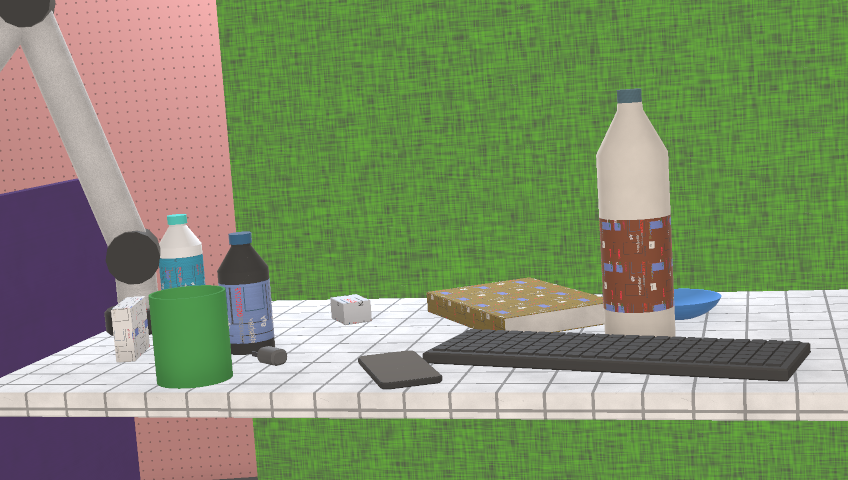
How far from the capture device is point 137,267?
1837 millimetres

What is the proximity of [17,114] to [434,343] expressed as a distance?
277.7 cm

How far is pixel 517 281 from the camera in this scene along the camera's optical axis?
1914 mm

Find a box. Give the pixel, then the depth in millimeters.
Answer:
(351,309), 1823 millimeters

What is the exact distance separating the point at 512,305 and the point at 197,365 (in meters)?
0.45

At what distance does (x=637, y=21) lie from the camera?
2.17m

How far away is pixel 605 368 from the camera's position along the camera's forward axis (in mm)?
1453

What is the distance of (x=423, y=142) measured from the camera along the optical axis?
229.8 centimetres

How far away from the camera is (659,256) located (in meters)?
1.57

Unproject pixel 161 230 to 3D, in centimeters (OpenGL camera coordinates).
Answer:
(-84.1, 3.0, -412.0)

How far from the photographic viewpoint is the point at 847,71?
82.81 inches

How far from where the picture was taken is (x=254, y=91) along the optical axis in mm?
2363

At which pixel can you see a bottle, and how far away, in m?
(180, 255), 1.957 m

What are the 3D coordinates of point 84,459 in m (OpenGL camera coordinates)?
(-0.529, -0.342, -2.004)

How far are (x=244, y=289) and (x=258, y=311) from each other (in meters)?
0.04

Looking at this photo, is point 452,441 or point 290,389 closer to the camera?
point 290,389

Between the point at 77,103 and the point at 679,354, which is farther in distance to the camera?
the point at 77,103

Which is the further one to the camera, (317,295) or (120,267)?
(317,295)

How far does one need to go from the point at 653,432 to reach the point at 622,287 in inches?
30.25
